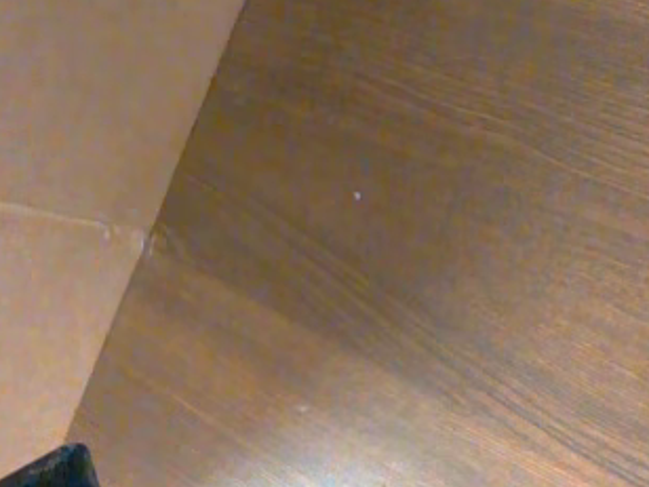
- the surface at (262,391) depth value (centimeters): 53
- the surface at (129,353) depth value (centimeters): 60
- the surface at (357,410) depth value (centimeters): 48
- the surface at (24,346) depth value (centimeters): 55
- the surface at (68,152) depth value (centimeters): 51
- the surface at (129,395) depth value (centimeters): 59
